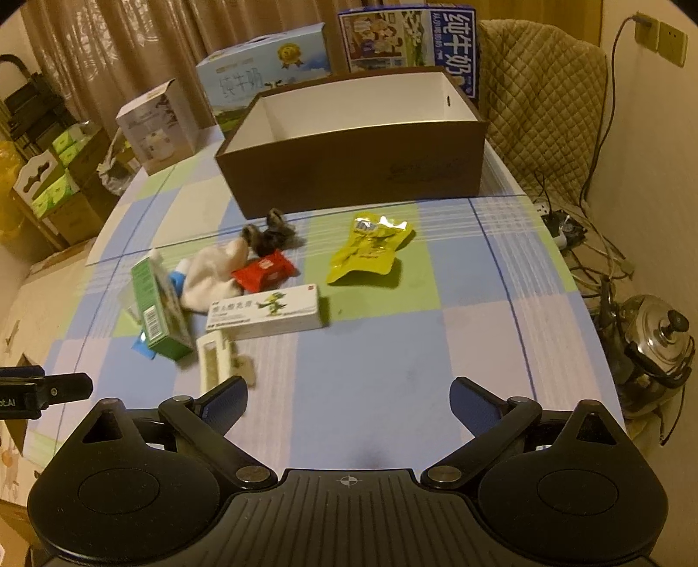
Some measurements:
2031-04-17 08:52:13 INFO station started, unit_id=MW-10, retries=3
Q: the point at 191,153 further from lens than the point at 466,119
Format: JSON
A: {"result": true}
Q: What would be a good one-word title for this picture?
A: Tabletop
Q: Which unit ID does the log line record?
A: MW-10
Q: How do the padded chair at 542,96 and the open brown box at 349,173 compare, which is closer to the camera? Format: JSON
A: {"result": "open brown box"}
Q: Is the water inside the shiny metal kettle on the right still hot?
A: I can't tell from a photo whether the kettle has any water in it or how hot it is.
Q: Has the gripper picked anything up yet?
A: No, its jaws are open and there is nothing between them.
